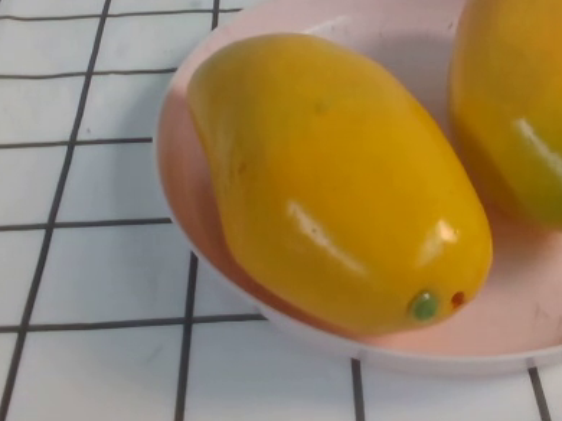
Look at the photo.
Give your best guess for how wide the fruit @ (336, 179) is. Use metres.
0.064 metres or so.
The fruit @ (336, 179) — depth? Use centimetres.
Its depth is about 21.5 centimetres.
